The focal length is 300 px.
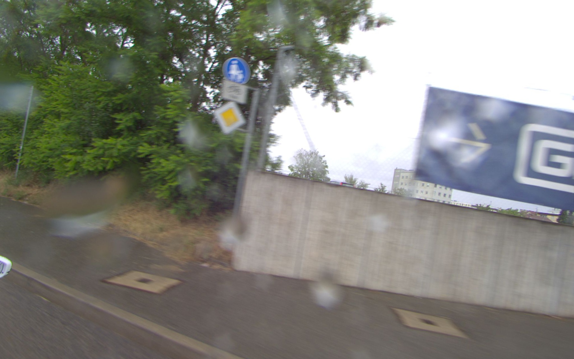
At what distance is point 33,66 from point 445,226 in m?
17.5

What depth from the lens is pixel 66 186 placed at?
8.29 meters

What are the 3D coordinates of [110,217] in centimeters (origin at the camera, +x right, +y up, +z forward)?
(-420, -68, 696)

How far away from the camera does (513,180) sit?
466 centimetres

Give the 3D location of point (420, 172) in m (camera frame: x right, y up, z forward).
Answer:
(2.08, 0.23, 4.64)

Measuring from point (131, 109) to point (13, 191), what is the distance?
4753 millimetres

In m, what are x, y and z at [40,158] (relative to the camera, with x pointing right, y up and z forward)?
(-7.80, 0.89, 9.28)

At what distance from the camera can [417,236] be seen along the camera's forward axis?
14.9 ft

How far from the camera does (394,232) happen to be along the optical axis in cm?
453

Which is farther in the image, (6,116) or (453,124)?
(6,116)

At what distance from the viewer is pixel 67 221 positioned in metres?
6.76

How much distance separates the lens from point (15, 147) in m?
11.1

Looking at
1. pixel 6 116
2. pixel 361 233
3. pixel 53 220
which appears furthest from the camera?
pixel 6 116

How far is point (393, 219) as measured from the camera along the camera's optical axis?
454cm

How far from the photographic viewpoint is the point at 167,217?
22.2ft

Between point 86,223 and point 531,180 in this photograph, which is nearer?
point 531,180

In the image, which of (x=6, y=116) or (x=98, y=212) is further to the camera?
(x=6, y=116)

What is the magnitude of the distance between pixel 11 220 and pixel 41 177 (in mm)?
4446

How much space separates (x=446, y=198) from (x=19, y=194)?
11.6 meters

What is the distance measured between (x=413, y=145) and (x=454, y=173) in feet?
2.53

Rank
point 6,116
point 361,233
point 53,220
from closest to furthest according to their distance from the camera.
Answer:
point 361,233, point 53,220, point 6,116

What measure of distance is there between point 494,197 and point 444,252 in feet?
3.90

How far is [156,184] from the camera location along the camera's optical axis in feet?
22.6
